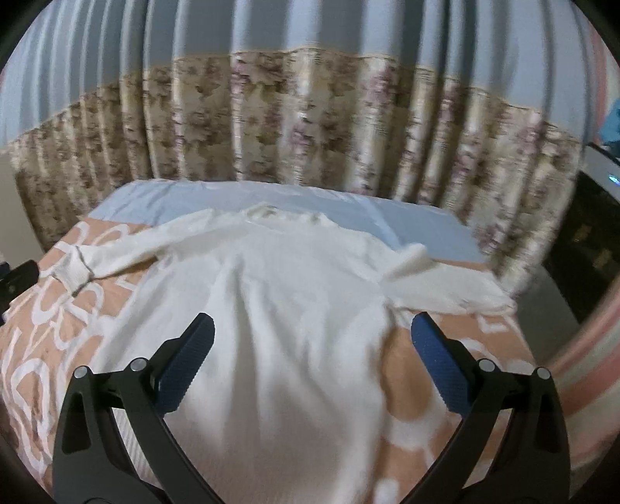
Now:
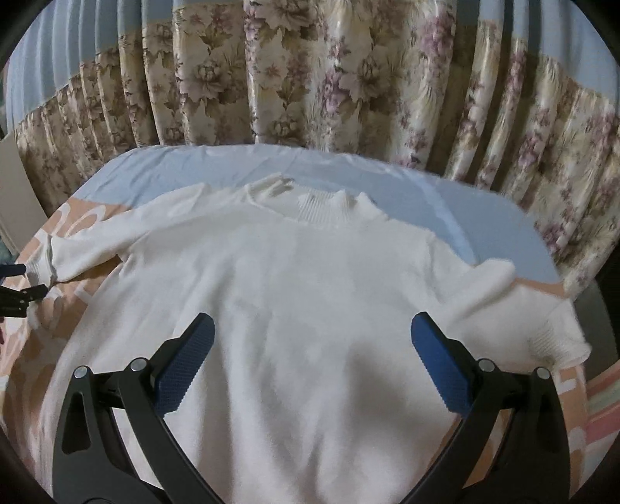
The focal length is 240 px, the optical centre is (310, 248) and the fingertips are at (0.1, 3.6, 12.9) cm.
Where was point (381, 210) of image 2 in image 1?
[334, 222]
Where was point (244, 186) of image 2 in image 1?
[240, 211]
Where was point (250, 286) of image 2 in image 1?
[256, 268]
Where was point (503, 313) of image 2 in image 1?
[425, 279]
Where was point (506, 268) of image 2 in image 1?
[418, 248]
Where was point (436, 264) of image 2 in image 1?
[372, 251]
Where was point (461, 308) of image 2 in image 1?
[389, 274]
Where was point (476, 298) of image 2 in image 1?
[397, 267]
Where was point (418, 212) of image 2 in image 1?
[361, 222]
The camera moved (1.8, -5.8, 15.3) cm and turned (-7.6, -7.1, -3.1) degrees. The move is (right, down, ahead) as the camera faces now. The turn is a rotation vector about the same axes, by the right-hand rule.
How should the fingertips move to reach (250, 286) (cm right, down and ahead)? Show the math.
Match in image 1: (256, 268)
Lens distortion: small
With the camera's turn undone = (256, 268) rotated by (7.6, 7.1, 3.1) degrees = (287, 234)
Disparity in y = 234 - 286 = -52 px
Pixels from centre = 234 - 248 = -14 px
Depth = (focal length * move down - pixels from centre * move ahead) / disparity = (240 * (-5.8) - (-14) * 15.3) / (-52) = (-1392 - (-214.2)) / (-52) = -1177.8 / (-52) = 22.6 cm
Right of the camera: about -5.8 cm
Down from the camera: about 3.7 cm
Offset = (right, down, depth) - fingertips = (-5.8, 3.7, 22.6) - (0.1, 3.6, 12.9) = (-5.9, 0.1, 9.7) cm
Between the fingers? no
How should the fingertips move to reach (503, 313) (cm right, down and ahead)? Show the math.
Match in image 1: (425, 279)
Lens distortion: too large to triangulate
Depth: about 19.9 cm
Right of the camera: about 22.0 cm
Down from the camera: about 7.4 cm
Offset = (right, down, depth) - fingertips = (22.0, 7.4, 19.9) - (0.1, 3.6, 12.9) = (21.9, 3.8, 7.0) cm
Between the fingers? no
